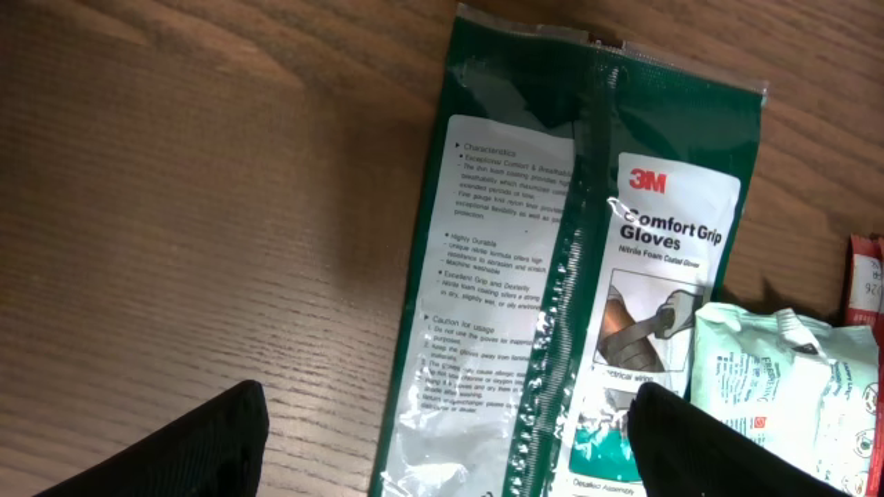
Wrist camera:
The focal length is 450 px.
I need to move sideways to line up with the red snack bag at column 863, row 309, and the move is 7.6 inches right.
Along the tool axis, the red snack bag at column 863, row 309 sits beyond the tool tip by 3.9 inches.
